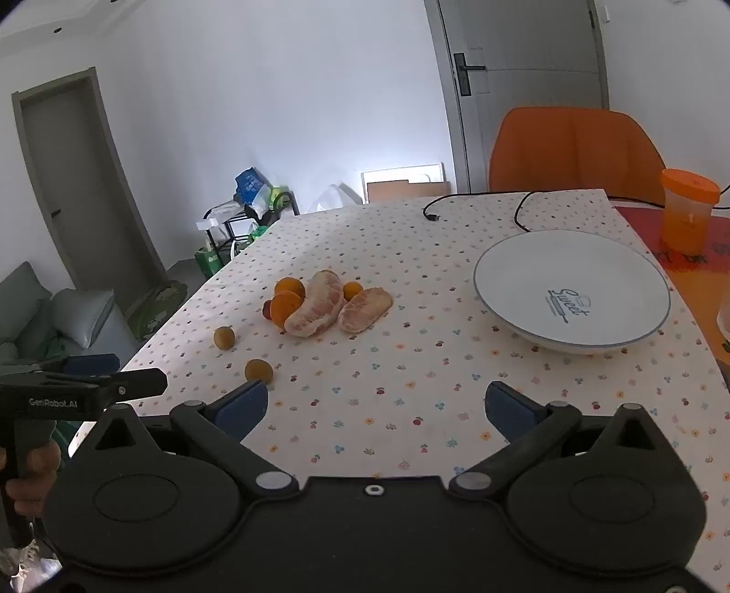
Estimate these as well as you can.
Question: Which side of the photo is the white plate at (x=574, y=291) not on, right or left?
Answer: left

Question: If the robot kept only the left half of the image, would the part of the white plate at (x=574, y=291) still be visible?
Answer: no

